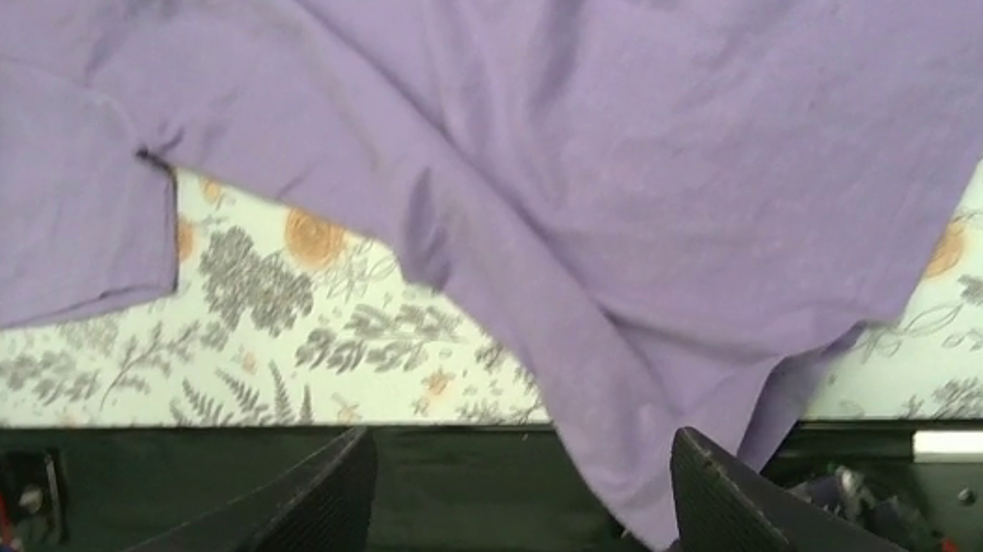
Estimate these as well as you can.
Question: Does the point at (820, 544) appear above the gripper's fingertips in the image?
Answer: no

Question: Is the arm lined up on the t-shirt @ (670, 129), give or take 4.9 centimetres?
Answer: no

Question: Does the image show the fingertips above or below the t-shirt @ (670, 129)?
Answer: below

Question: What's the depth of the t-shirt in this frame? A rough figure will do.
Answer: about 32 centimetres

